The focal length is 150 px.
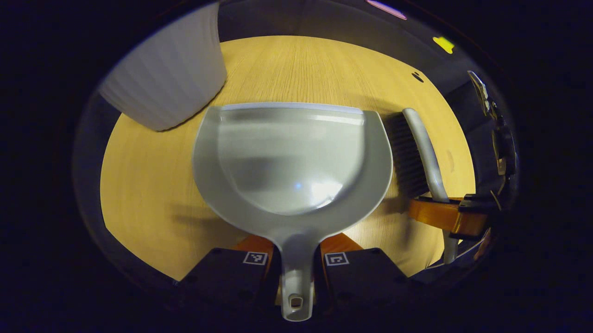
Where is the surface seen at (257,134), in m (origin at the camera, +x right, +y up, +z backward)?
(-0.042, 0.043, -0.157)

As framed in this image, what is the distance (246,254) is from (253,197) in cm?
7.8

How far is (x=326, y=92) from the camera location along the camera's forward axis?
184 mm

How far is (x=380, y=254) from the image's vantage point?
0.067m

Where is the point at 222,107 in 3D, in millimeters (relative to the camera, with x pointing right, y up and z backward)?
(-88, 84, -147)

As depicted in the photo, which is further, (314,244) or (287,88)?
(287,88)

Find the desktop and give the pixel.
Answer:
(153,185)

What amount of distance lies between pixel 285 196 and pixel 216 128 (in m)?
0.119

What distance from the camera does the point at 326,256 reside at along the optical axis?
7.5 centimetres

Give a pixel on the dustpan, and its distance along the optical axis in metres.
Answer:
(292,162), 0.155 metres

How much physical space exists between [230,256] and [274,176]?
9.9 cm

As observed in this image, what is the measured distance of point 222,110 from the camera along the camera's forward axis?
148 mm

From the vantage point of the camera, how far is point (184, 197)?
0.480 ft

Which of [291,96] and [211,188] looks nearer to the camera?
[211,188]

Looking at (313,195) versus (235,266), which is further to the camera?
(313,195)

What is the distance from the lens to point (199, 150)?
5.02 inches

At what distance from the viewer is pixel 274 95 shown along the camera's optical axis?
0.590 feet

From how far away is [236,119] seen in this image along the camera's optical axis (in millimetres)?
154

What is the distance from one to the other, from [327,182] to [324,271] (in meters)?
0.104
